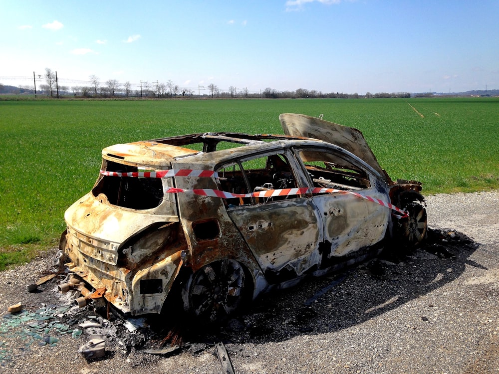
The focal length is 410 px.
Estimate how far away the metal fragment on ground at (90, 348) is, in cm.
351.0
